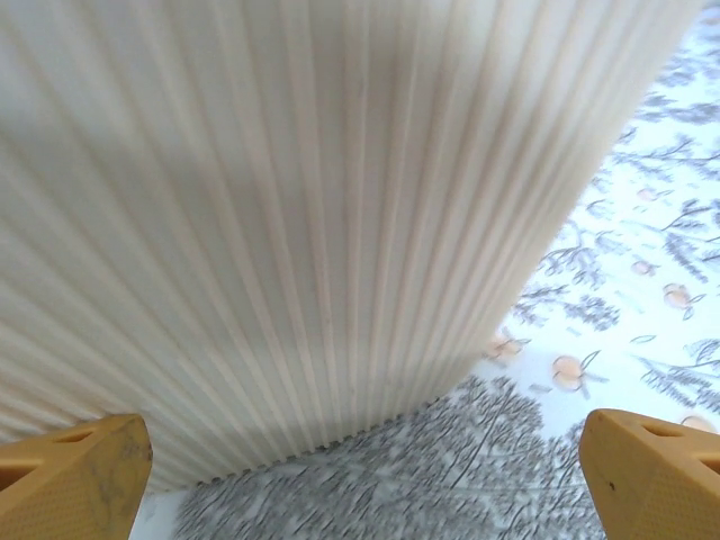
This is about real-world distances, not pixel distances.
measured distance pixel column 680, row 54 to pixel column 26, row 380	43.3 centimeters
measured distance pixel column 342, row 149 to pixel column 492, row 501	13.8 centimeters
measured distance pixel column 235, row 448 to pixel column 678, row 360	17.4 centimeters
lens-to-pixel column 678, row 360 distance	17.8 centimeters
